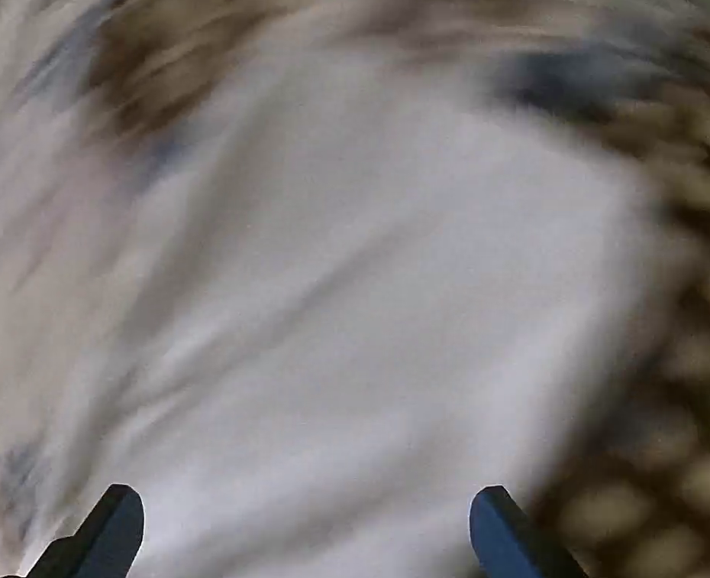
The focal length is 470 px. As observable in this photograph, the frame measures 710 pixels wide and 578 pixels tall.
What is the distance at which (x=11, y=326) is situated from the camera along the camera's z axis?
24.5 cm

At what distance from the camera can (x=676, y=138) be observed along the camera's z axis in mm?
148

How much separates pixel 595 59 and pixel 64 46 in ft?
1.107

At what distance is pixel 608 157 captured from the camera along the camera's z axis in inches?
6.11

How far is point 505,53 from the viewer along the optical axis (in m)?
0.173

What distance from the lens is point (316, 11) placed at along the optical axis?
20.2 cm

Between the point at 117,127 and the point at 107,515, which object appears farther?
the point at 117,127

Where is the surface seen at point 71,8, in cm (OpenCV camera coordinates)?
(-21.2, -23.5, 27.6)

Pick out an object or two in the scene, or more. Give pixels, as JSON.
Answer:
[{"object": "pants", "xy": [324, 342]}]

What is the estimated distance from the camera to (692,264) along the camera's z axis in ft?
0.459

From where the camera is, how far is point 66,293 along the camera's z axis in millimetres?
228

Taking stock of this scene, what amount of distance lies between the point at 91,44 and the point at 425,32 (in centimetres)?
22.7

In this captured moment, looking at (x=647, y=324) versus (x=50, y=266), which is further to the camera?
(x=50, y=266)

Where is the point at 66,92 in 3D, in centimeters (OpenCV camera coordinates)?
(-18.9, -14.3, 25.7)

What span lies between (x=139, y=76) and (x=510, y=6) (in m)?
0.200

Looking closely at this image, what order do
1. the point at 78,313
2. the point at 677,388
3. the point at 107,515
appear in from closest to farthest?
the point at 107,515 < the point at 677,388 < the point at 78,313

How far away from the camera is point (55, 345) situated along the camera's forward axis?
0.226 m

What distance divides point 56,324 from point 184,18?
193 mm
